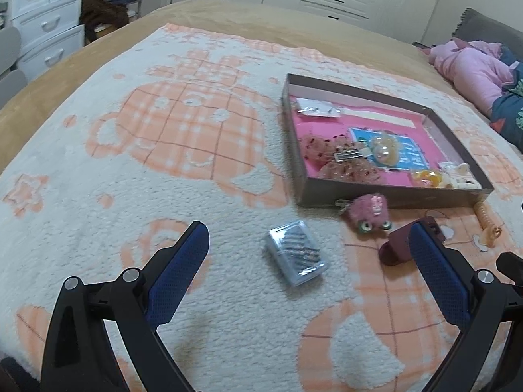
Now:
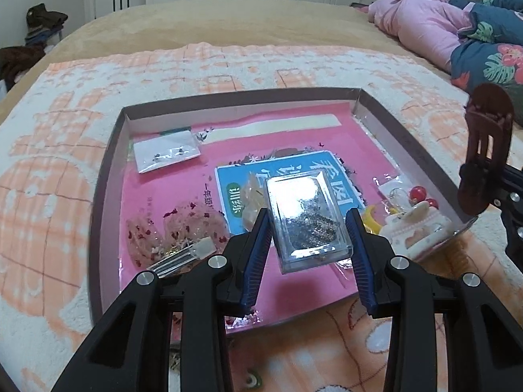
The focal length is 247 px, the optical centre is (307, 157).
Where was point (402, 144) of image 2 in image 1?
[453, 146]
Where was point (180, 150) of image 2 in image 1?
[329, 111]
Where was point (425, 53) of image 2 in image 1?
[473, 98]
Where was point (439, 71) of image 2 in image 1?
[481, 115]
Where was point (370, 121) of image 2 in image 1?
[433, 130]
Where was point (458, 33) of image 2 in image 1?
[501, 86]
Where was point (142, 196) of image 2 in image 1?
[305, 128]
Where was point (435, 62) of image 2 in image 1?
[479, 107]
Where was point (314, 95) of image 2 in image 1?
[403, 105]
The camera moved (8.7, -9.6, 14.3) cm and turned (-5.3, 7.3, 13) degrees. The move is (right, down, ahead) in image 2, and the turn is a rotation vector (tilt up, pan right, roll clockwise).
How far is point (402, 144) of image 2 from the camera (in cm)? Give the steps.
Match in image 1: (453, 146)
Lens distortion: too large to triangulate
Depth by eye ≈ 26.9 cm
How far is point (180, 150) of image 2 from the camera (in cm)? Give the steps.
Match in image 1: (329, 111)
Lens distortion: too large to triangulate
Depth by eye ≈ 20.9 cm
